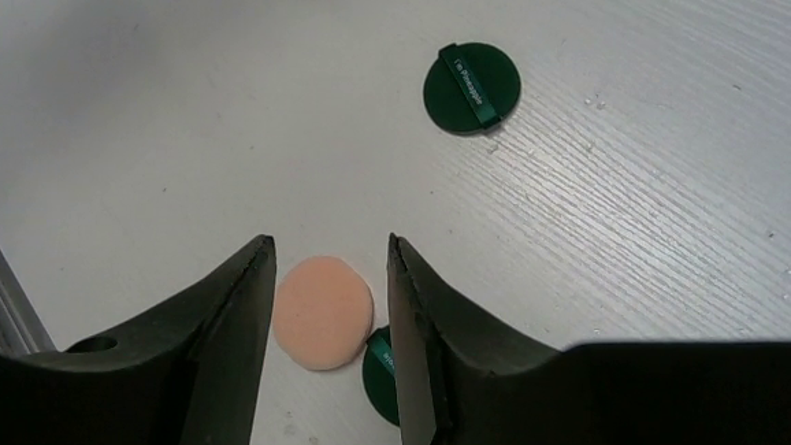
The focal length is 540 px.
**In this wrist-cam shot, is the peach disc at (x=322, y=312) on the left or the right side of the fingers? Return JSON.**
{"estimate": "left"}

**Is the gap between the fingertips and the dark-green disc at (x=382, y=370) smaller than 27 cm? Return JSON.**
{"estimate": true}

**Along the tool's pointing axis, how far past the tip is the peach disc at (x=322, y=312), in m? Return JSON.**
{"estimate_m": 0.049}

